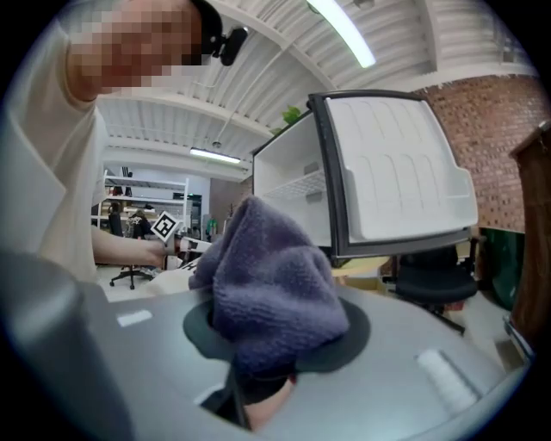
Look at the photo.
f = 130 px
**Question:** depth from camera for the spot at (171, 153)
Measure in feet.
**Answer:** 8.7 ft

**Question:** So how far is the spot at (176, 253) from the spot at (215, 153) in feet?
**Answer:** 9.8 ft

**Question:** Need depth of the spot at (225, 150) from the camera. Measure in feet.
**Answer:** 10.1 ft

**Question:** Now determine: the spot at (215, 153) or the spot at (176, 253), which is farther from the camera?
**Answer:** the spot at (215, 153)

**Question:** What's the z-distance of the spot at (244, 125) from the camera in feet?
**Answer:** 7.1 ft

**Question:** Say whether the spot at (347, 164) sits closer to the lens than the spot at (245, 159) does.
**Answer:** yes

